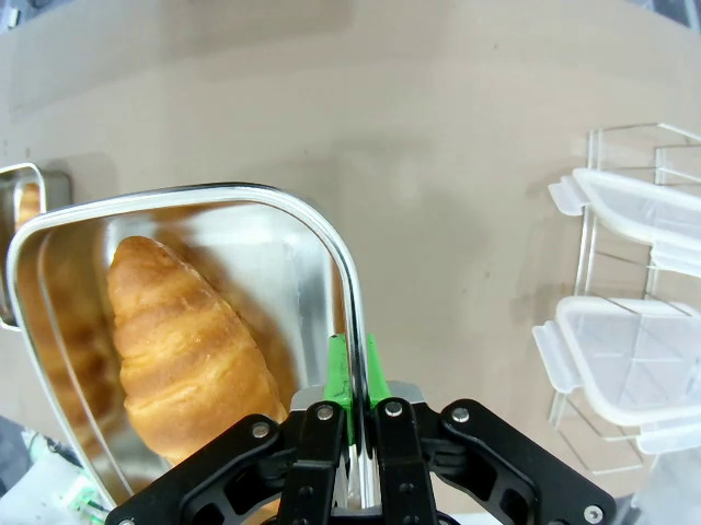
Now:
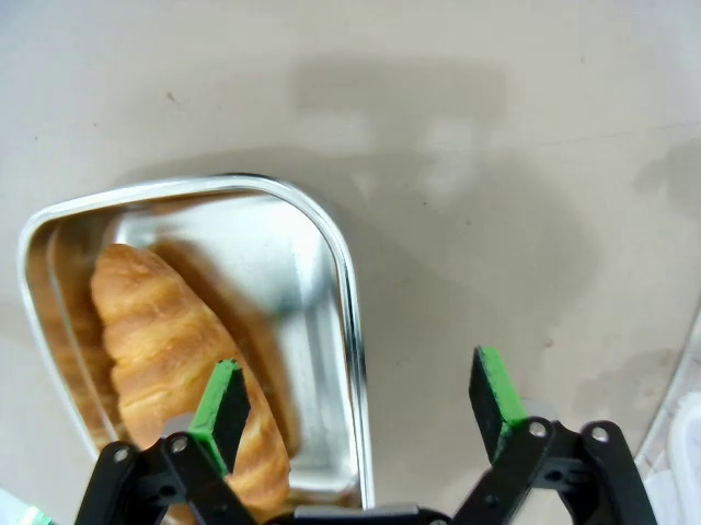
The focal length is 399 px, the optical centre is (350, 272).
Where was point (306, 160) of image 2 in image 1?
[371, 185]
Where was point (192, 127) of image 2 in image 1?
[317, 167]
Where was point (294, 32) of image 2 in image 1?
[366, 128]
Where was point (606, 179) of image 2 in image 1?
[509, 192]
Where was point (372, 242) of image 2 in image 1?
[400, 222]
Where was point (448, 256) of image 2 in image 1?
[434, 229]
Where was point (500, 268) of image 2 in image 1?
[458, 235]
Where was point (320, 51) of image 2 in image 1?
[378, 137]
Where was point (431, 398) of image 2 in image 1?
[429, 306]
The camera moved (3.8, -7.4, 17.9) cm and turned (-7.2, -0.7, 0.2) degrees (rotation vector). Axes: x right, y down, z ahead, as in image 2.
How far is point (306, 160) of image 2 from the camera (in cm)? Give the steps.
Same point in image 1: (371, 185)
Lens distortion: small
Without the rotation = (371, 185) rotated by (7.2, 0.7, -0.2) degrees = (376, 131)
Disparity in x = 376 - 306 = 70 px
Pixels from centre = 376 - 350 = 26 px
Depth = (focal length * move right - pixels from centre * move ahead) / disparity = (399 * 3.8 - 26 * 17.9) / 70 = (1516.2 - 465.4) / 70 = 1050.8 / 70 = 15.0 cm
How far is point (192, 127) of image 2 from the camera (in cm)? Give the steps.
Same point in image 1: (317, 167)
Lens distortion: too large to triangulate
Depth ~ 14.4 cm
